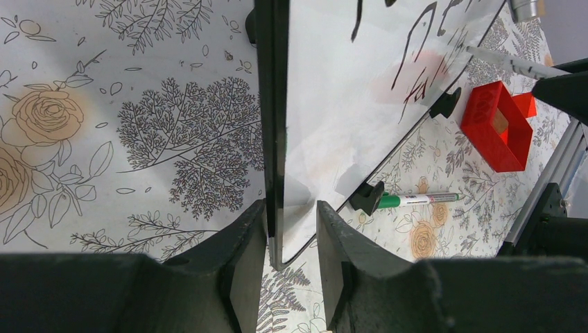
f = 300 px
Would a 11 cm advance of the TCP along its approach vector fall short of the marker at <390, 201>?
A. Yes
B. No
B.

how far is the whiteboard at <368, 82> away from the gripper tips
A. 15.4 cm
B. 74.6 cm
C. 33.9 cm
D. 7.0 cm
D.

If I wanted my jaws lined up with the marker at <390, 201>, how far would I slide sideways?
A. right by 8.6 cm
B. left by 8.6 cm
A.

